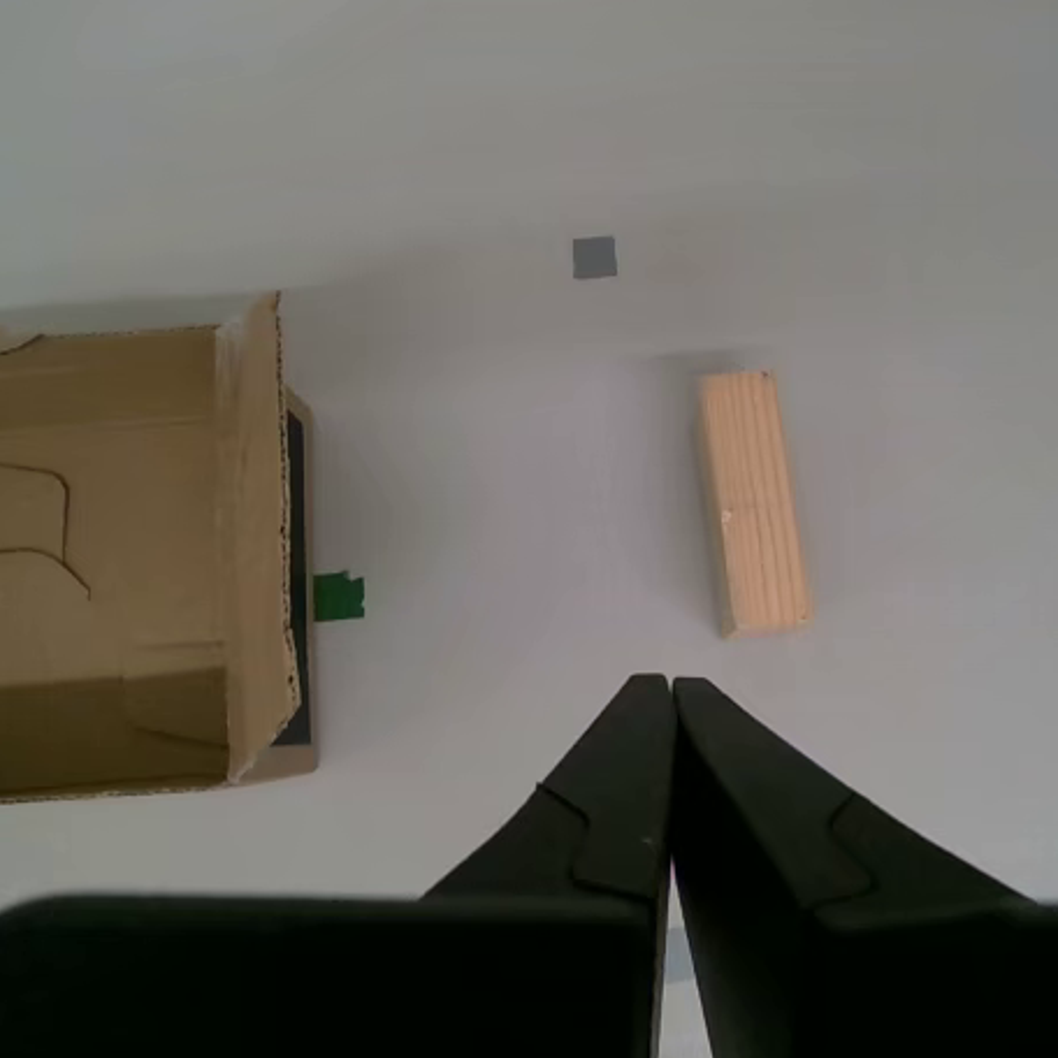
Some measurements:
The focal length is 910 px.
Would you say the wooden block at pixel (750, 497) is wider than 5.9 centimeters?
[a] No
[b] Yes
a
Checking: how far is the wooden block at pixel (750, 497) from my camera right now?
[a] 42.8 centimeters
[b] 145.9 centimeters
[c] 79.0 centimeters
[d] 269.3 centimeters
a
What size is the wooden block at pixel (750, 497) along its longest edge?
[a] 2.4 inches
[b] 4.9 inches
b
